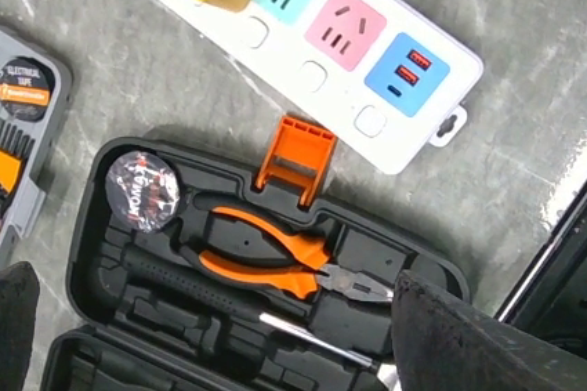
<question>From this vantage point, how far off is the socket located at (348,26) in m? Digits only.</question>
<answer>0.325</answer>
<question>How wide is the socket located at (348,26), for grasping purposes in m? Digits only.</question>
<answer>0.033</answer>
